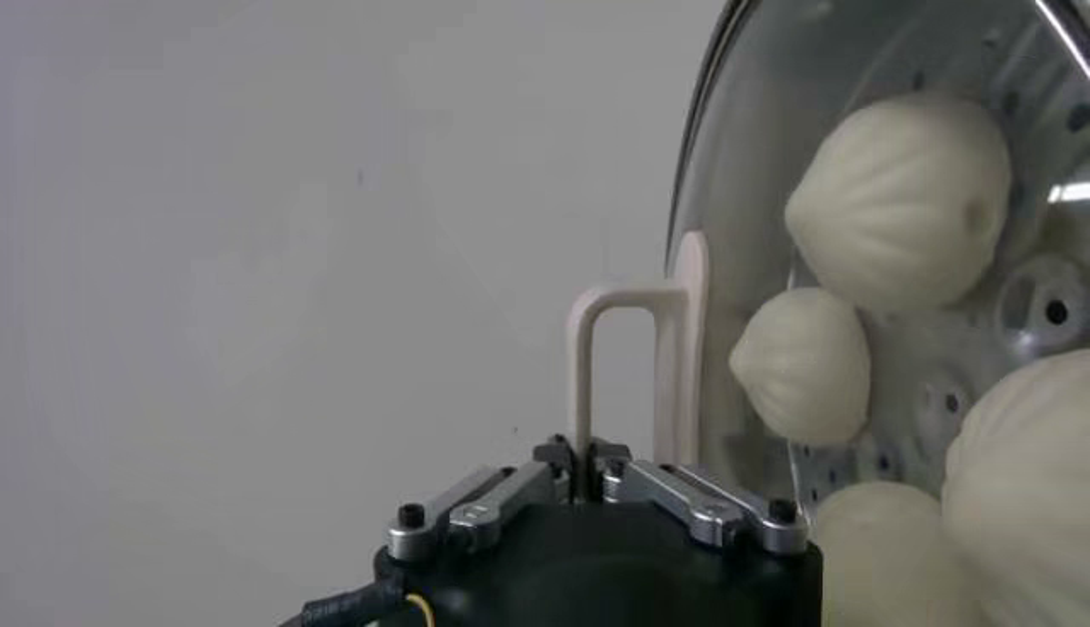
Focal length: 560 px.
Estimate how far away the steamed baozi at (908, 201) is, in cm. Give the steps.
Physical size ≈ 6.3 cm
Edge pixels: (820, 148), (995, 253)
Size in the image = √((995 - 820)² + (253 - 148)²) = 204 px
Depth = focal length · physical size / size in the image = 560 · 6.3 / 204 = 17.3 cm
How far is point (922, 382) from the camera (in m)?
0.214
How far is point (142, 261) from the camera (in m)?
0.493
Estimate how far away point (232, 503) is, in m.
0.515
